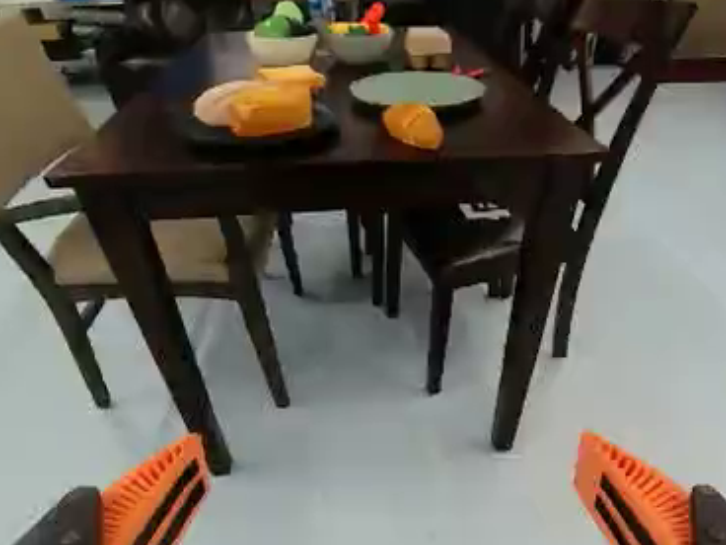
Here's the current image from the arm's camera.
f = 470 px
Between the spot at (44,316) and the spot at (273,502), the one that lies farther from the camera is the spot at (44,316).
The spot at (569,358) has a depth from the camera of 1377mm.
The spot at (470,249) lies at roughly 1069mm from the camera.
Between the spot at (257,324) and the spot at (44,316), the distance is 966mm.
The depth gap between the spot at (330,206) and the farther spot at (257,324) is 369mm.
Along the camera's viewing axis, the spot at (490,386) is 1291mm out.
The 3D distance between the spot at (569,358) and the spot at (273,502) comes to 948mm.
